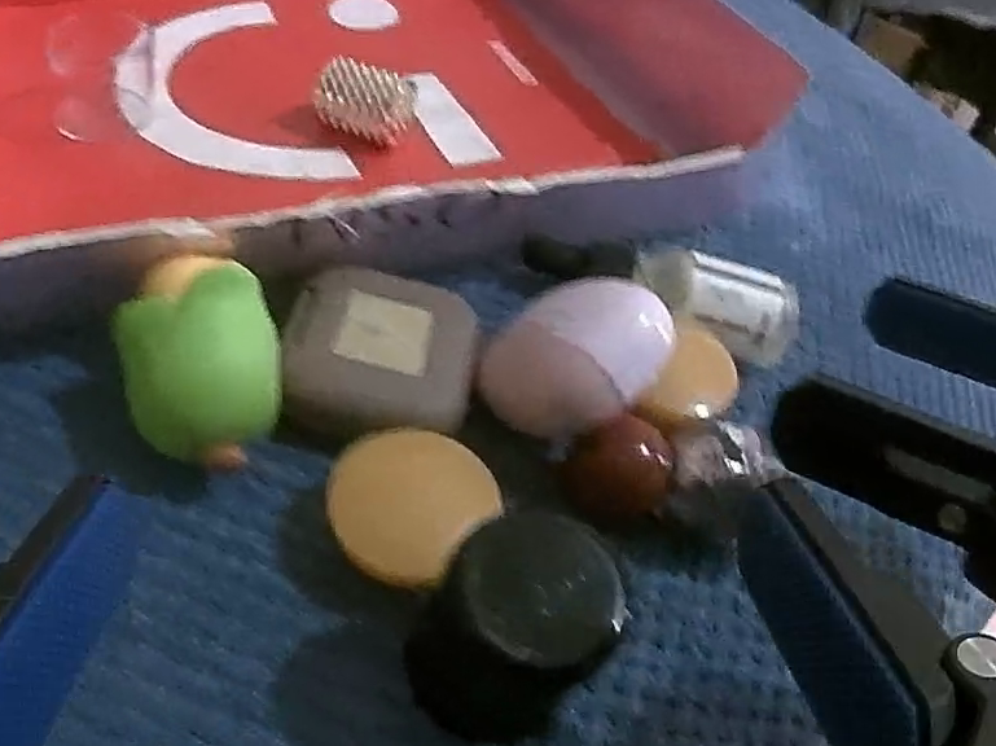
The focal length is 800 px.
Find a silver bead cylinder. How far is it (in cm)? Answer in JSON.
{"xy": [358, 99], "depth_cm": 28.1}
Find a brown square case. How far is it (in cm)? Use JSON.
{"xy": [382, 351], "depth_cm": 19.6}
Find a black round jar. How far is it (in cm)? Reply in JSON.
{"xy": [520, 624], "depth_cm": 12.3}
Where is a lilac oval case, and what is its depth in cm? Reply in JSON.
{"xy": [575, 365], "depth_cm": 17.8}
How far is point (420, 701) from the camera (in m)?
0.15
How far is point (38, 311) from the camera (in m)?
0.19
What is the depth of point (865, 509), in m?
0.20
